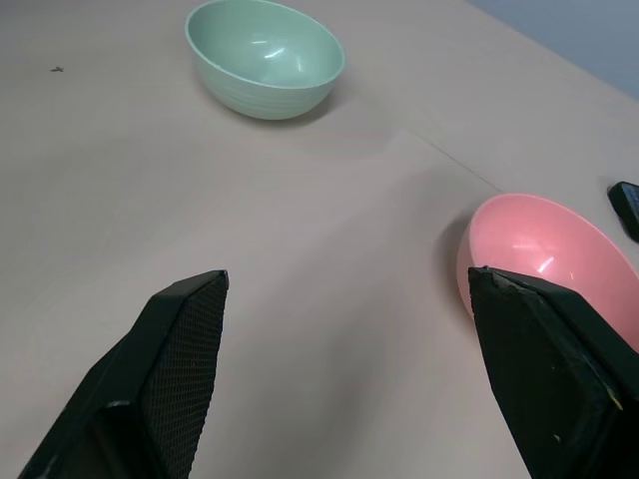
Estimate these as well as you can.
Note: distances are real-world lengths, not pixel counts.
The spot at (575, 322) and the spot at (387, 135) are 0.338 m apart.
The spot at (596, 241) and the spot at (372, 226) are 0.168 m apart.
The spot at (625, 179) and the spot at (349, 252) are 0.390 m apart.
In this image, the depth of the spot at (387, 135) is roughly 0.383 m.
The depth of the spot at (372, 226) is 0.309 m.
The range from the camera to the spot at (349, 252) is 0.288 m.
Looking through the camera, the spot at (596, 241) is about 0.294 m away.
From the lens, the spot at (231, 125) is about 0.330 m away.
